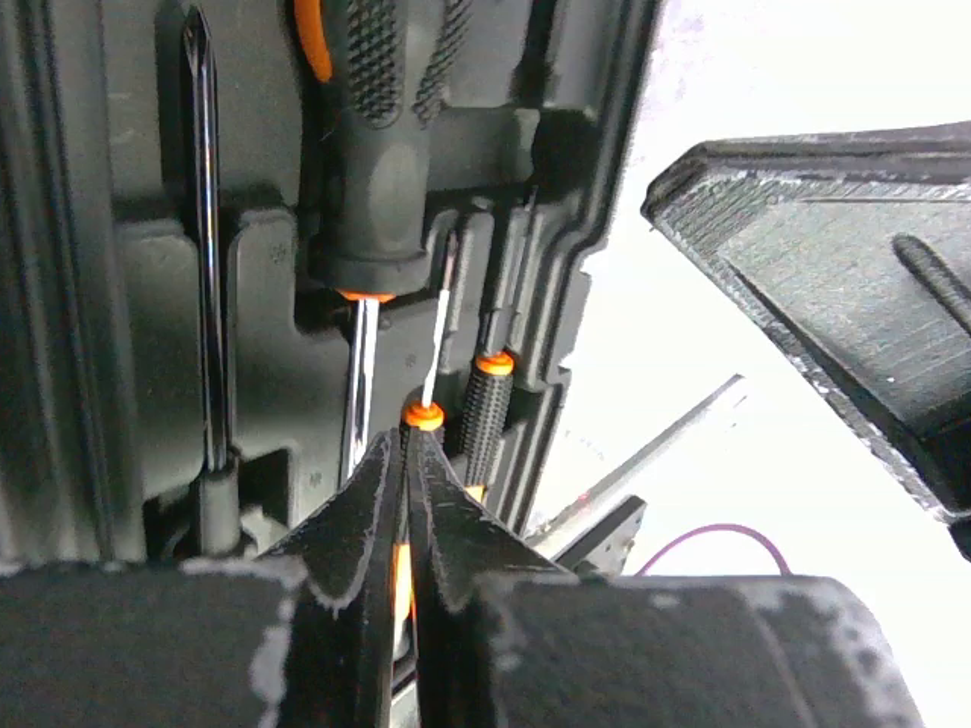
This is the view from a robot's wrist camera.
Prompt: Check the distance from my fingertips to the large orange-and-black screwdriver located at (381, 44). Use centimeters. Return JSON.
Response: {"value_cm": 8.2}

